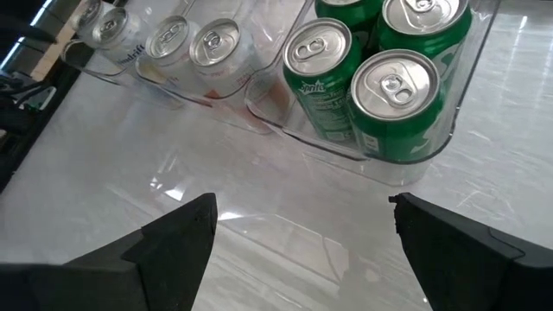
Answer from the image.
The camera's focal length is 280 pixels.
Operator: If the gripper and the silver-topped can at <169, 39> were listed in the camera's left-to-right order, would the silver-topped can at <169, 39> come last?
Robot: no
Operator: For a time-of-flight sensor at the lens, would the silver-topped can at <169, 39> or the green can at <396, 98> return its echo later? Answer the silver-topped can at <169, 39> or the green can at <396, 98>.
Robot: the silver-topped can
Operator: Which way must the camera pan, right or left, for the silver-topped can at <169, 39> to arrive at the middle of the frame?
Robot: left
